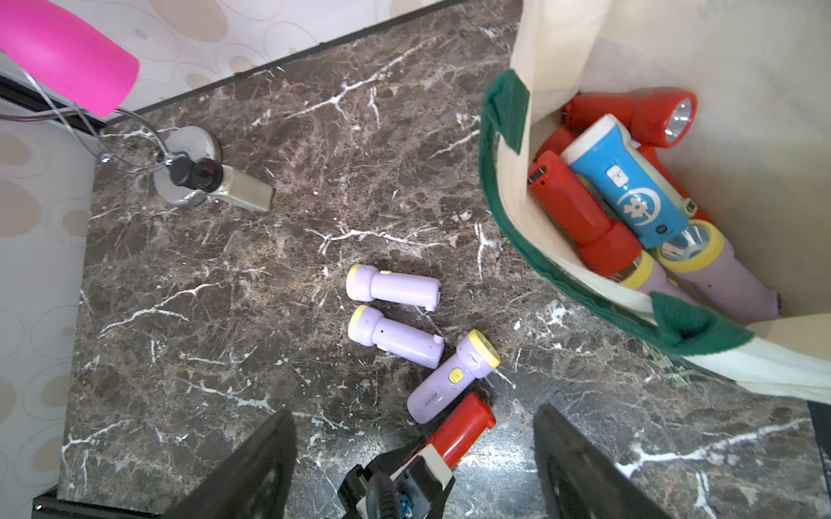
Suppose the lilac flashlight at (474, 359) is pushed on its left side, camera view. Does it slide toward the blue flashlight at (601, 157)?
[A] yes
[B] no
A
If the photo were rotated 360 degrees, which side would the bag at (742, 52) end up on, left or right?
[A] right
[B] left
A
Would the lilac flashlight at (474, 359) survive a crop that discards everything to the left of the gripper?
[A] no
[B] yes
B
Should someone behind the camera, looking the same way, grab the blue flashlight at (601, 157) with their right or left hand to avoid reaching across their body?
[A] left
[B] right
B
